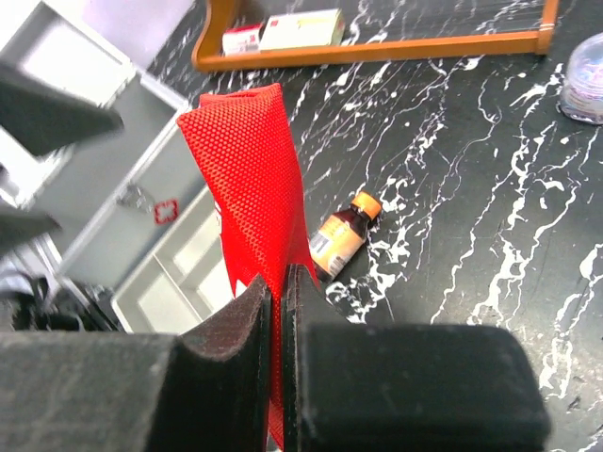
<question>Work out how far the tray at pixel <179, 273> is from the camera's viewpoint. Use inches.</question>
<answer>19.1 in.</answer>
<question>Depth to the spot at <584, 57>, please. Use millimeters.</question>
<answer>314 mm.</answer>
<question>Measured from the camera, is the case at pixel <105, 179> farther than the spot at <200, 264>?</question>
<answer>Yes.</answer>
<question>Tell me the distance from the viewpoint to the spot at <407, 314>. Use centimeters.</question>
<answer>35.5 cm.</answer>
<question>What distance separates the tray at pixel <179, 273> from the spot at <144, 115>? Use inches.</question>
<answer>9.5 in.</answer>
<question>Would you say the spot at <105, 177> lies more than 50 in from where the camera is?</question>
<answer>No.</answer>
